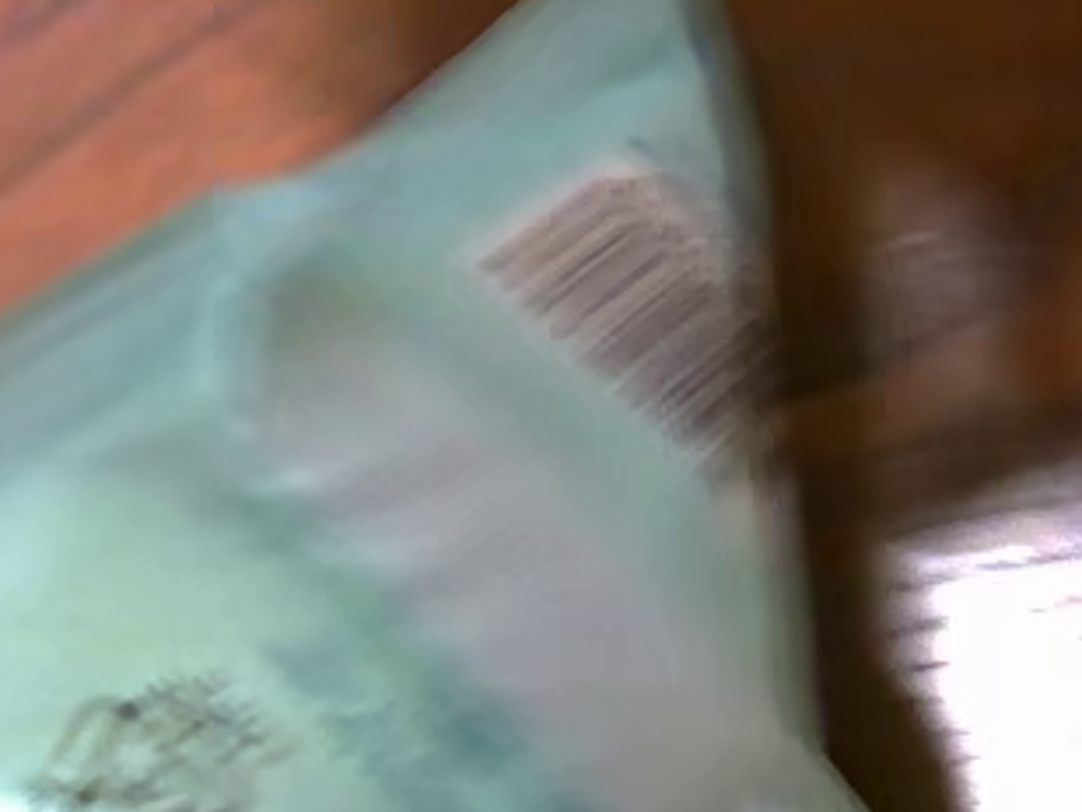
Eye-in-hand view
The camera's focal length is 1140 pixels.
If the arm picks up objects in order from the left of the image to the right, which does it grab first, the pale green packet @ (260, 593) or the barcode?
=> the pale green packet
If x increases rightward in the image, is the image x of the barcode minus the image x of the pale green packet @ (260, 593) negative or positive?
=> positive
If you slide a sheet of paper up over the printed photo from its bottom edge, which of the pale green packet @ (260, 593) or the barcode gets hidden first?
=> the pale green packet
